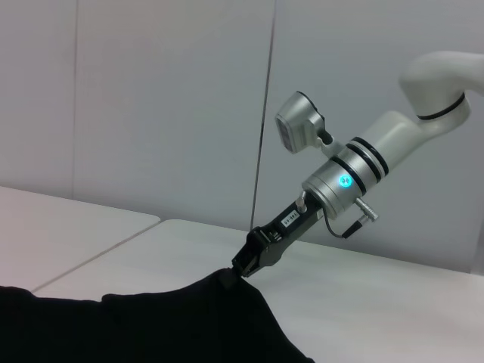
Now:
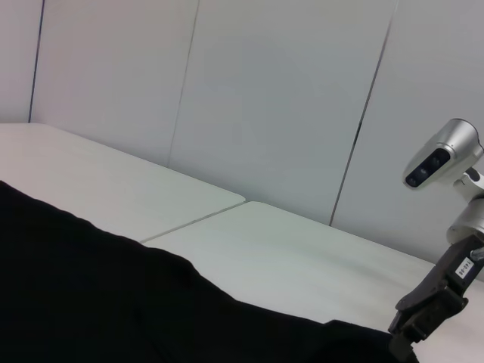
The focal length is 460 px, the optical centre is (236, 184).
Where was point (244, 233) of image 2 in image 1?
[159, 255]
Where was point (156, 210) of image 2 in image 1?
[56, 249]
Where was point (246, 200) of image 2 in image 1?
[161, 219]
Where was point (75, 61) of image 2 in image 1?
out of view
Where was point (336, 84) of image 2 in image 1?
[232, 87]
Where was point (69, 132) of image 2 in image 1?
out of view
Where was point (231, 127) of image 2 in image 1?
[134, 146]
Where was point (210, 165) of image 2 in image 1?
[118, 189]
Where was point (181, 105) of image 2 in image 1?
[76, 130]
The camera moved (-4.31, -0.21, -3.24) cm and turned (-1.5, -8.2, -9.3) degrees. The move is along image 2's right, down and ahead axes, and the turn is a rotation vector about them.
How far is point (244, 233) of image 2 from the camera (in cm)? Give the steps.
Match in image 1: (159, 255)
Lens distortion: small
Without the rotation = (159, 255) rotated by (1.5, 8.2, 9.3) degrees = (216, 234)
Parallax in x = 216 - 244 = -28 px
Pixels from centre = 216 - 236 = -20 px
Depth = (focal length × move right - pixels from centre × move ahead) / parallax = (460 × (-4.31) - (-20) × (-3.24)) / (-28) = (-1982.6 - 64.8) / (-28) = -2047.4 / (-28) = 73.1 cm
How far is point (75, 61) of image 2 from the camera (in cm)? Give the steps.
Match in image 1: out of view, so can't triangulate
Estimated depth ≈ 105.3 cm
